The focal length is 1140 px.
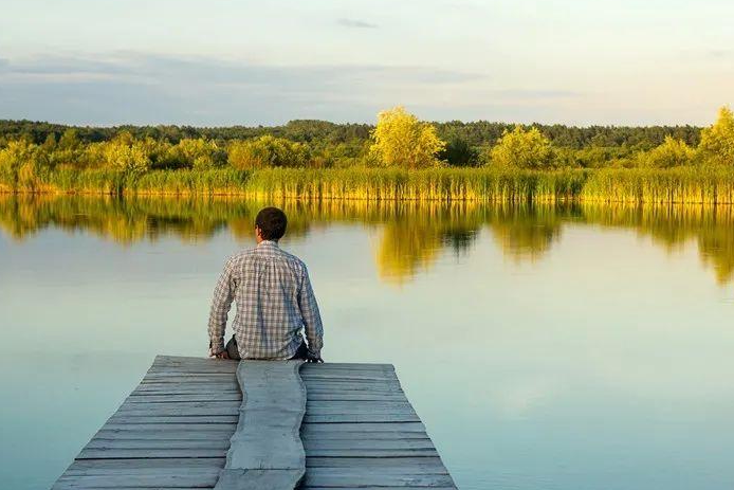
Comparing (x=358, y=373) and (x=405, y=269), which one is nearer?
(x=358, y=373)

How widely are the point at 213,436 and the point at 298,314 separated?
5.47ft

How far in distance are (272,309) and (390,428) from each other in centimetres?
148

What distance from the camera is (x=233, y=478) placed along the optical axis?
161 inches

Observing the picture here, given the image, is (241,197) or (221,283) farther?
(241,197)

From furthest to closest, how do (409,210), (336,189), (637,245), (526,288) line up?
(336,189), (409,210), (637,245), (526,288)

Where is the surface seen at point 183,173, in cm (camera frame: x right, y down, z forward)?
(-761, -298, 4781)

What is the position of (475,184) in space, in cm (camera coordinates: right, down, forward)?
(392, -218, 4131)

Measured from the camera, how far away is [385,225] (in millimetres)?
28523

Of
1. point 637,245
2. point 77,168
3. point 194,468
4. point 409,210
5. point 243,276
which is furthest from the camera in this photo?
point 77,168

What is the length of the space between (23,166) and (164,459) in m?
50.1

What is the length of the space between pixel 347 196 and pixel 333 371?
36718mm

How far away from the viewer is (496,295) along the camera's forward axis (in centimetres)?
1486

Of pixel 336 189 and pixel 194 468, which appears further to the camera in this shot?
pixel 336 189

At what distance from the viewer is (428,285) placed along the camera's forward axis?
52.3ft

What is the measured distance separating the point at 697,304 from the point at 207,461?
419 inches

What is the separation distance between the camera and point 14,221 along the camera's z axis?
99.5 feet

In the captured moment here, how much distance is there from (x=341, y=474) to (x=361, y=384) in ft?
6.58

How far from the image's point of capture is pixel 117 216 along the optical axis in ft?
107

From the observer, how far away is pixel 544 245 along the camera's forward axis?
2289cm

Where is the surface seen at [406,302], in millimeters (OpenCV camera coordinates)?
(489, 704, 14056)

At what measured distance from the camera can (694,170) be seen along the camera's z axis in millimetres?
37023

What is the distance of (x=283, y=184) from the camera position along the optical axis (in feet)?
142
